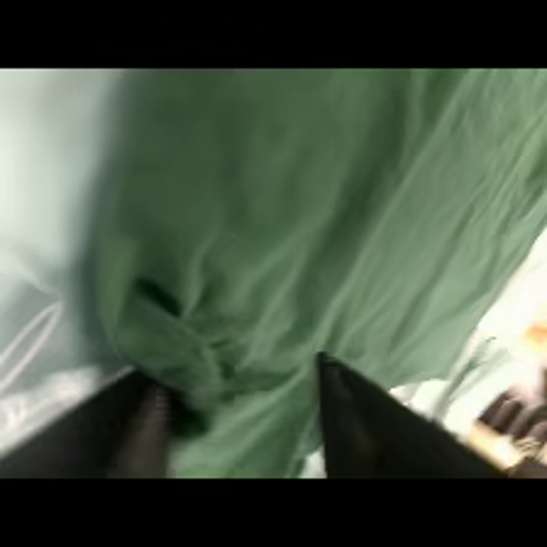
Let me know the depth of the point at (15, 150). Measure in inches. approx. 4.1 inches
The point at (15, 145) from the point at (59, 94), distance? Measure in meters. approx. 0.012 meters
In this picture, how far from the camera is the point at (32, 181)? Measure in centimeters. approx. 11.2 centimeters
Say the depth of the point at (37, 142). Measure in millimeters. approx. 108 millimeters
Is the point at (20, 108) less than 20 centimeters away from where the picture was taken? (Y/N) Y
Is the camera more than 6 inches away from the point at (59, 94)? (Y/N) N
